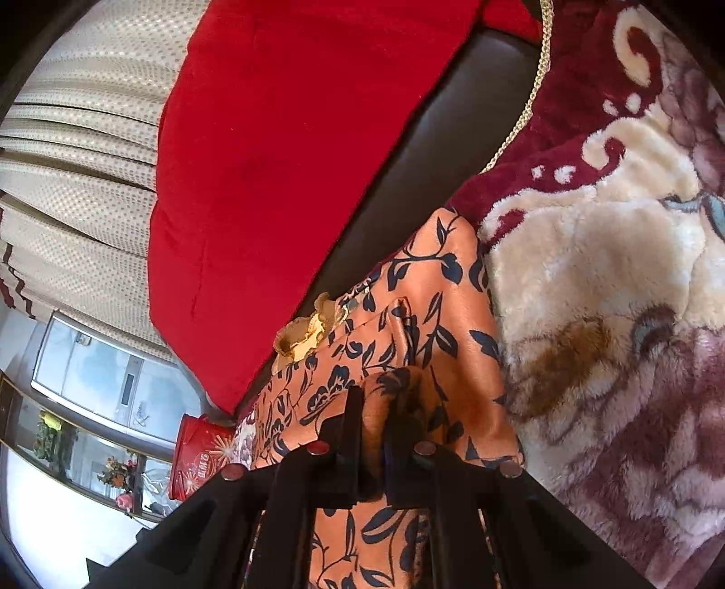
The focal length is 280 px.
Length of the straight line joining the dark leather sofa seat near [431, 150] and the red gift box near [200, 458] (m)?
0.962 m
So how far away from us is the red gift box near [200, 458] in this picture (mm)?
684 mm
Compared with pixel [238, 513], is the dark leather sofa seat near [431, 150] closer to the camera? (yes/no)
no
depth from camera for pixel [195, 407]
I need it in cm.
129.1 cm
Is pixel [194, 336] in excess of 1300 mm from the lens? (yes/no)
no
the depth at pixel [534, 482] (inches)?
2.4 in
